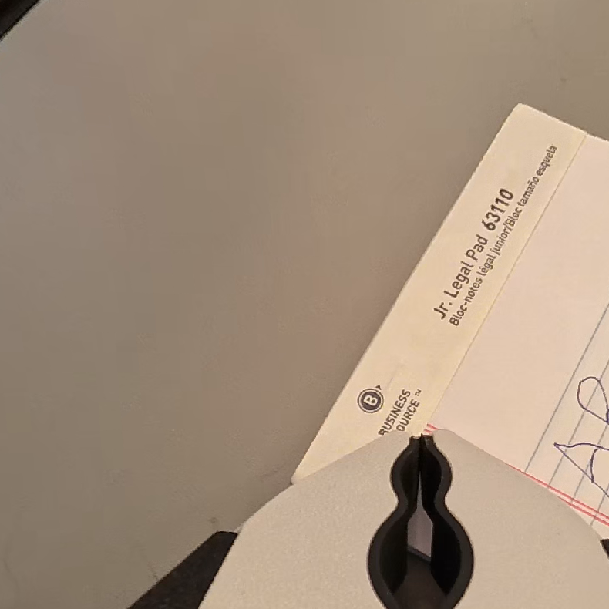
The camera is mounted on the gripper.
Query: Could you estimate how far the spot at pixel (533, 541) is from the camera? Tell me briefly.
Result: 84 millimetres.
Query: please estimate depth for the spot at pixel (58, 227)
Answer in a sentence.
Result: It's roughly 188 millimetres from the lens.
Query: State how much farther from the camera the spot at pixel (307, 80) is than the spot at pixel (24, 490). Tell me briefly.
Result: Estimated 54 millimetres.
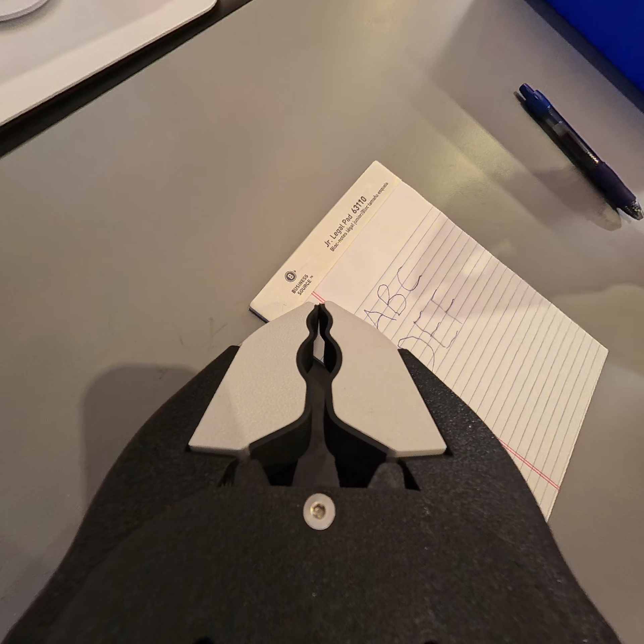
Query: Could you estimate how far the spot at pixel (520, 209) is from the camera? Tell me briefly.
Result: 199 millimetres.
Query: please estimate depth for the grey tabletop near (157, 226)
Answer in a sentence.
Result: It's roughly 142 millimetres from the lens.
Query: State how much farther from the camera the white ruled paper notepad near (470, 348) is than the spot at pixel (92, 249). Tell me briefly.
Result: Estimated 32 millimetres.
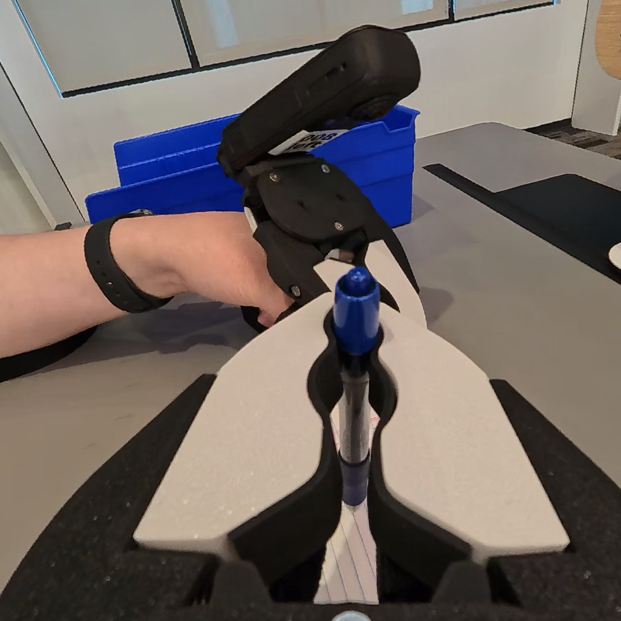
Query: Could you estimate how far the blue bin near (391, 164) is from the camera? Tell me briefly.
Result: 400 millimetres.
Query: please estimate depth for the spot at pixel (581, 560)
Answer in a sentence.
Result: It's roughly 55 millimetres from the lens.
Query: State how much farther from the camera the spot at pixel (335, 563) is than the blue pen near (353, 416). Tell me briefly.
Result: Estimated 51 millimetres.
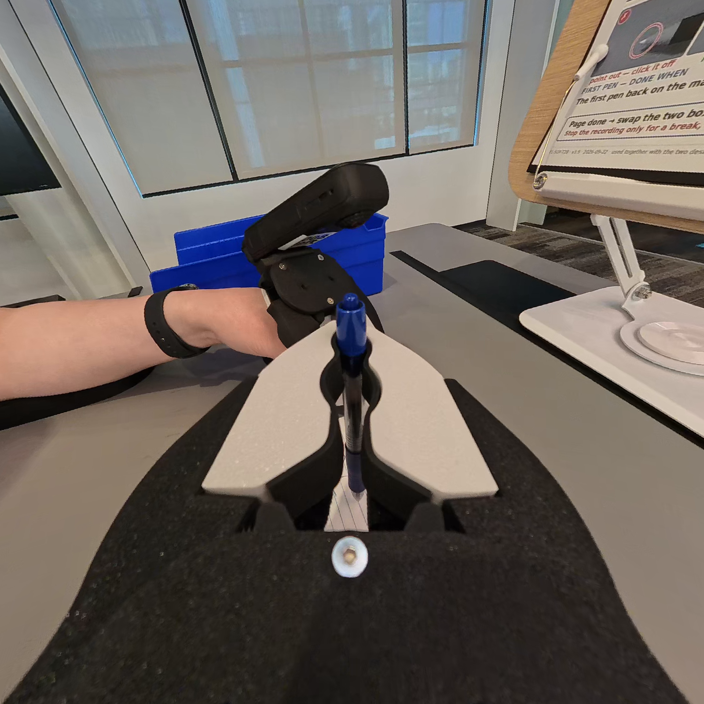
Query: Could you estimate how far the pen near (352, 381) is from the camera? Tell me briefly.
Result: 119 millimetres.
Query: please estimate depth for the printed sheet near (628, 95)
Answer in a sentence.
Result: It's roughly 201 millimetres from the lens.
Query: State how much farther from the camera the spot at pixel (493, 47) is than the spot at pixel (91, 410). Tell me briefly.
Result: Estimated 2165 millimetres.
